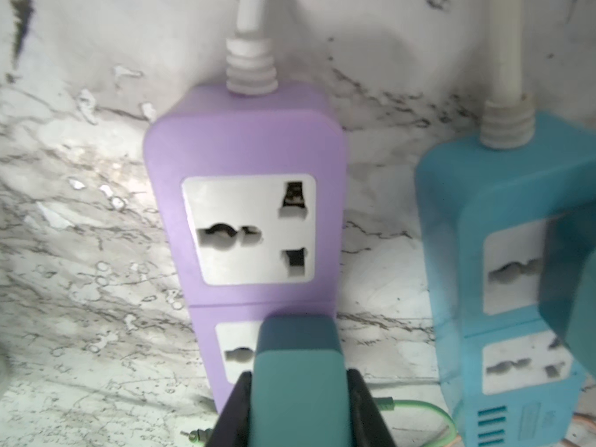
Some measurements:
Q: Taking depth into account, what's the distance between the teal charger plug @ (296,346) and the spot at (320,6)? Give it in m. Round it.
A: 0.08 meters
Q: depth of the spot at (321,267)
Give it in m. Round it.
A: 0.09 meters
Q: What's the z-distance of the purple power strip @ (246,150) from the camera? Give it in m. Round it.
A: 0.07 meters
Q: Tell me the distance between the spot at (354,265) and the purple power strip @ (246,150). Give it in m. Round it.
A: 0.07 meters
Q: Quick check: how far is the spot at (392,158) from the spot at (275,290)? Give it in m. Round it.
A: 0.05 meters
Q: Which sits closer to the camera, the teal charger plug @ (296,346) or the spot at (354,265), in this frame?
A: the teal charger plug @ (296,346)
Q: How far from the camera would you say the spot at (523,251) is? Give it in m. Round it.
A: 0.08 meters
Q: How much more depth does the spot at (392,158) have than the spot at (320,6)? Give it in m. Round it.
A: 0.02 meters
